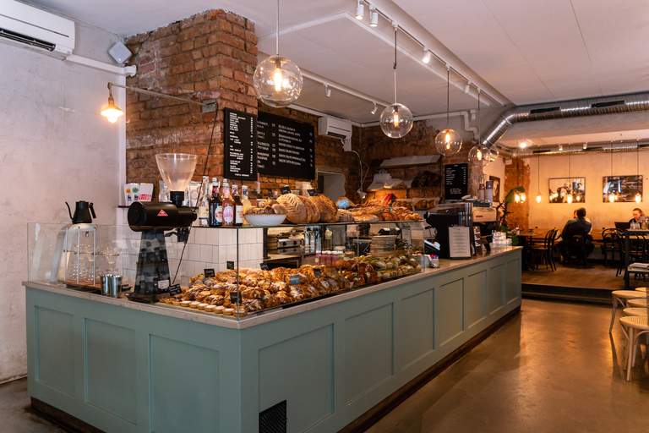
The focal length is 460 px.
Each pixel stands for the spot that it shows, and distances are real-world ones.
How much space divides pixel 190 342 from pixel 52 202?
2.65 meters

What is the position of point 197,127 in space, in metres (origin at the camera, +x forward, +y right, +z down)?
(4.11, -1.12, -0.79)

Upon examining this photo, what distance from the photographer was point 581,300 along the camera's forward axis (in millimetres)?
7234

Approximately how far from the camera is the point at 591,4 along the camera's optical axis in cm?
402

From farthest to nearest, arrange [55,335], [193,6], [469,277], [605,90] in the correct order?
[605,90], [469,277], [193,6], [55,335]

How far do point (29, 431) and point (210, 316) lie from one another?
179cm

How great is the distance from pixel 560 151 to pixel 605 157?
1.80 meters

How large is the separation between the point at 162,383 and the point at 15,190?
253cm

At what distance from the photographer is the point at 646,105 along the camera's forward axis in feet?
22.5

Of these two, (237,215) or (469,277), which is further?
(469,277)

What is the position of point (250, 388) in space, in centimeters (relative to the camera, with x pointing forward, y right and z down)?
(219, -35, 81)

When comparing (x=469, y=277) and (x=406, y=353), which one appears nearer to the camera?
(x=406, y=353)

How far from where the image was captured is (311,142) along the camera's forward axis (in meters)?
7.70

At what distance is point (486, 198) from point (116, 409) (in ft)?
20.6

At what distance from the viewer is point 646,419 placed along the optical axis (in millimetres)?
3213

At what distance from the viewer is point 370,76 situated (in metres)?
5.99

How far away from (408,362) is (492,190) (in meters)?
4.78

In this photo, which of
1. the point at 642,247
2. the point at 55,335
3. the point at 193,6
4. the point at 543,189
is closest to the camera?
the point at 55,335

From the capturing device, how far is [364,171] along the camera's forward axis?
9258mm

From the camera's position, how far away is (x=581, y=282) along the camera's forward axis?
26.9 ft

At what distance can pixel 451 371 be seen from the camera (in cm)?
414

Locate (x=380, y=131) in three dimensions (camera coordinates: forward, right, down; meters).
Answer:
(9.01, 1.09, -1.65)

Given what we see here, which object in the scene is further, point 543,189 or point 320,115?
point 543,189
